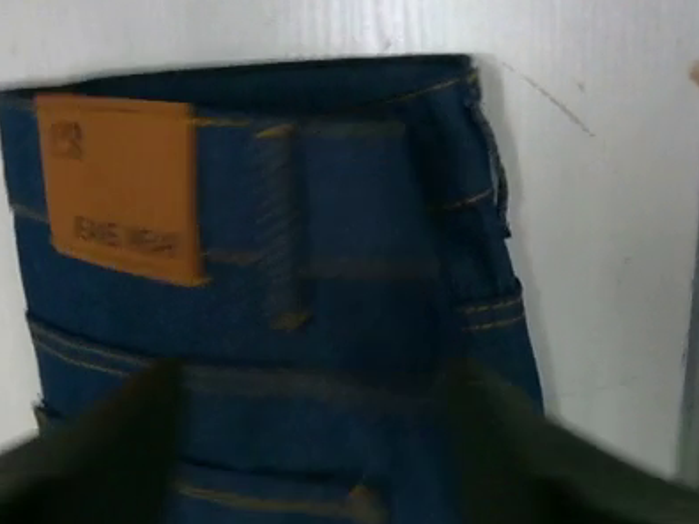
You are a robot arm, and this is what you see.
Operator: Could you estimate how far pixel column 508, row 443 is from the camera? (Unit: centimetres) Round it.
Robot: Around 9 centimetres
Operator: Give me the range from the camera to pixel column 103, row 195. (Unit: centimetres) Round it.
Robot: Around 27 centimetres
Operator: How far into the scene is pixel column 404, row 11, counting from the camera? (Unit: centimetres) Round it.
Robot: Around 24 centimetres
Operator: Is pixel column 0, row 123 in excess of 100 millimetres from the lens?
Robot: Yes
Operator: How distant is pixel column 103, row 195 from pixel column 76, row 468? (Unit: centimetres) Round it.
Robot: Around 20 centimetres
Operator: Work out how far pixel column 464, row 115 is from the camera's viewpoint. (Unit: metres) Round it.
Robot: Around 0.23 metres
